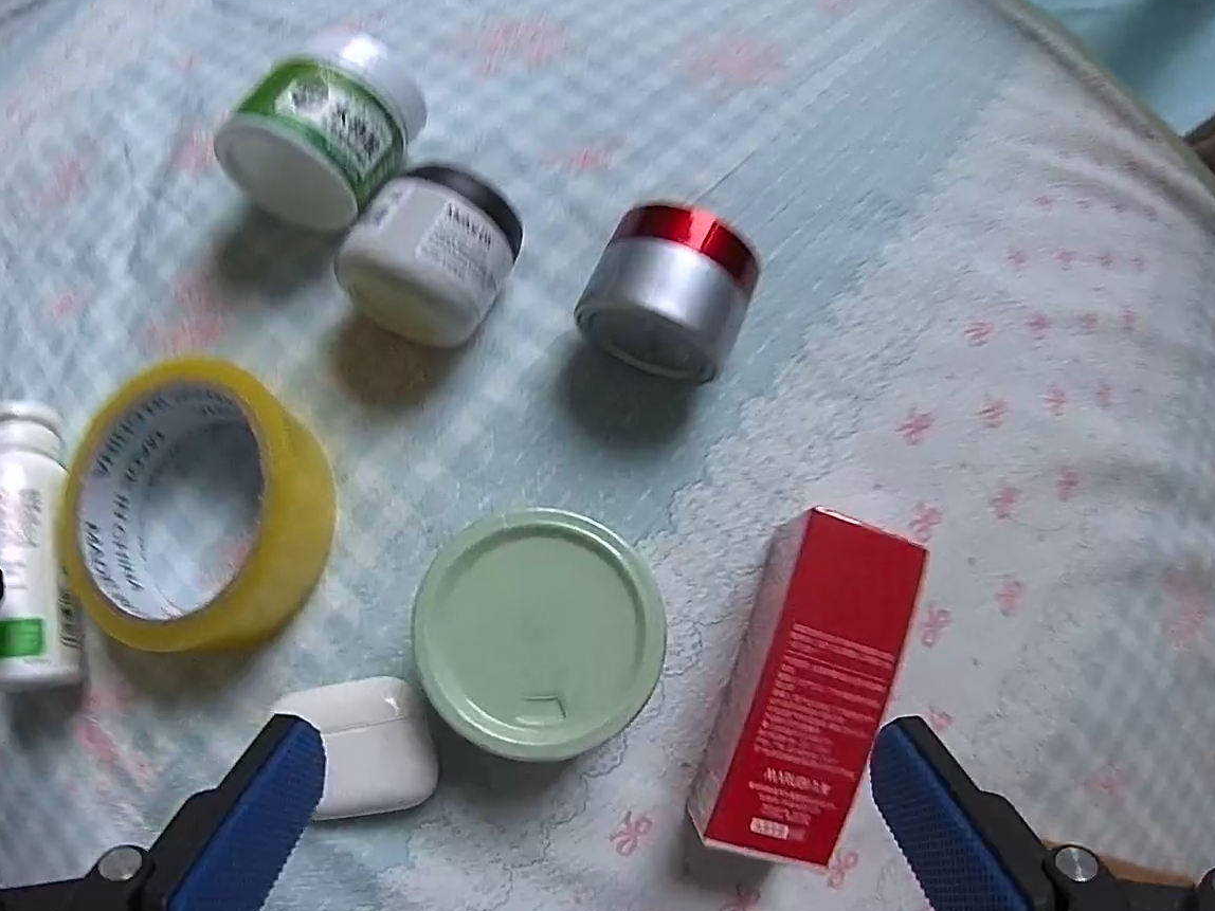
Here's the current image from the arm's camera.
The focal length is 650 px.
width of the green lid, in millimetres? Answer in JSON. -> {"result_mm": 67}
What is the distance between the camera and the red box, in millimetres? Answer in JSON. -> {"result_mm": 173}
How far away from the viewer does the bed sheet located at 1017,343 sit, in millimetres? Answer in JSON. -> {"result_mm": 235}
